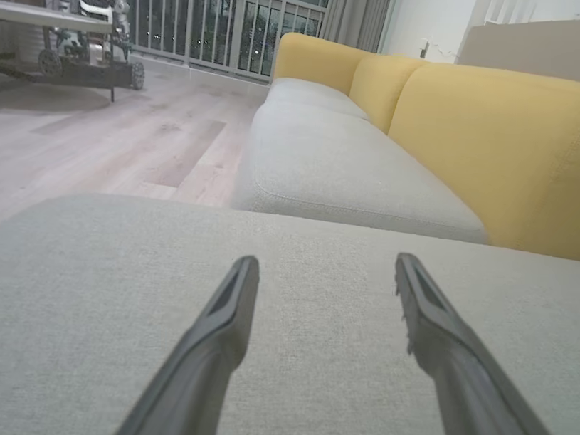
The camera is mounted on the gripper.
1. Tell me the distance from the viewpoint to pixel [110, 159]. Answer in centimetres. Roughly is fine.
155 cm
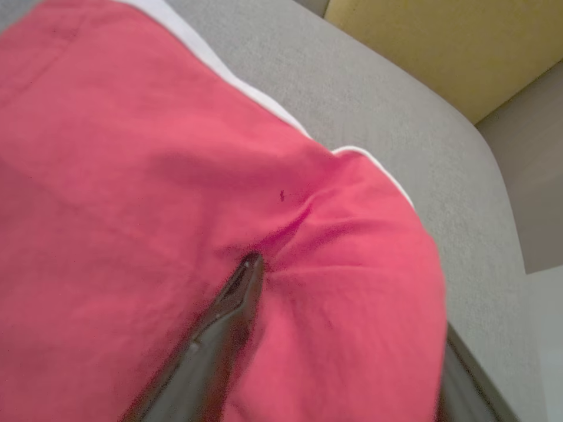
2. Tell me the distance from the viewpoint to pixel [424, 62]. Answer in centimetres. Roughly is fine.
39 cm
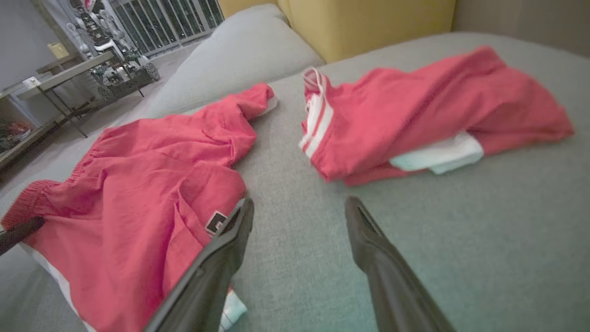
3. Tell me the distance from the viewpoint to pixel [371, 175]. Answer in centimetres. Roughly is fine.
19 cm
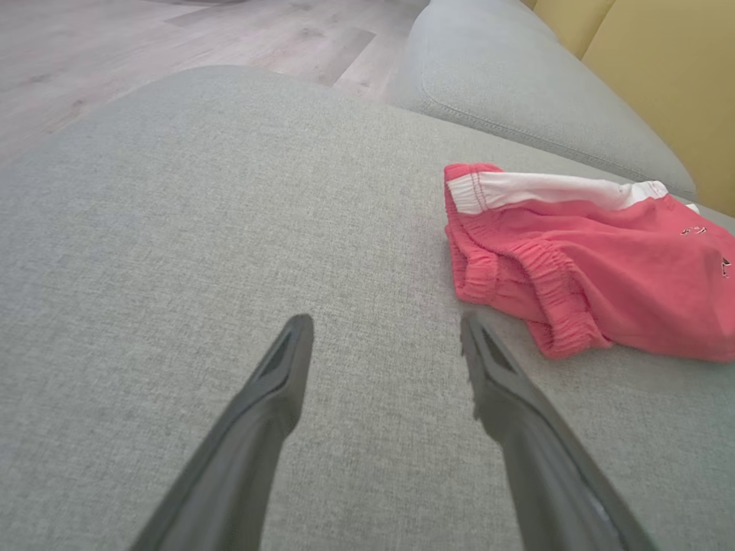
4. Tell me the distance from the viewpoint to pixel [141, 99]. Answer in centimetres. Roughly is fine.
32 cm
